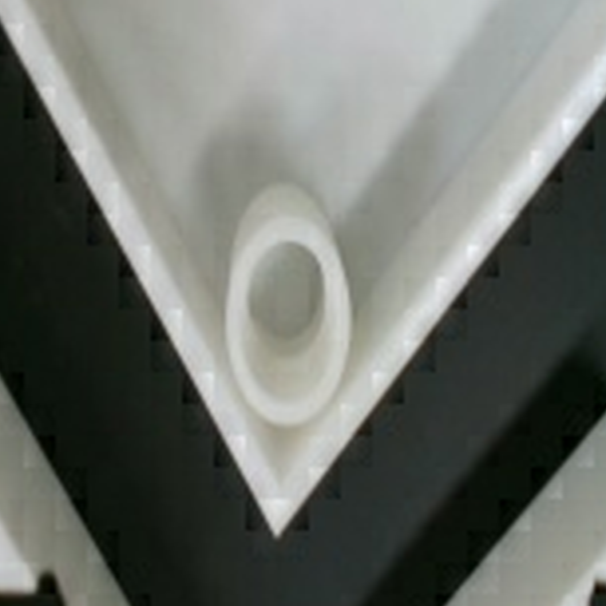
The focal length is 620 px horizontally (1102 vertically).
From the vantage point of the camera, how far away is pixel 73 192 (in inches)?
7.64

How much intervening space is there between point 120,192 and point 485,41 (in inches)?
4.45

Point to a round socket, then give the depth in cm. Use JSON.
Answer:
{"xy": [283, 295], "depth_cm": 19.6}

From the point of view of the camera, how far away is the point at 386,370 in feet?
0.62

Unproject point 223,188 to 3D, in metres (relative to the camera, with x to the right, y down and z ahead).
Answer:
(-0.025, -0.020, 0.195)

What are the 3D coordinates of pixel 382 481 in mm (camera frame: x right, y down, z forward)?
(28, 35, 219)

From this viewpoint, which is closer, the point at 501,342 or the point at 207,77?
the point at 207,77

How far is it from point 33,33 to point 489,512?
170 millimetres

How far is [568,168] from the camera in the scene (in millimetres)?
205

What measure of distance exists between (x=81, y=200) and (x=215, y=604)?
0.09 metres

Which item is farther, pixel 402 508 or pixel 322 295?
pixel 402 508

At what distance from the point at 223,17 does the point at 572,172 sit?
0.12 meters

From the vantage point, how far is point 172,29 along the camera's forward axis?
0.19 m

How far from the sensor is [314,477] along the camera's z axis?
0.19m

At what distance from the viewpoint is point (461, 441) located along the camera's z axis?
219 mm

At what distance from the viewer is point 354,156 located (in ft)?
0.65

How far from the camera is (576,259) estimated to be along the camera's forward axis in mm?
211

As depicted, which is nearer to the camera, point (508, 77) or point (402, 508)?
point (508, 77)
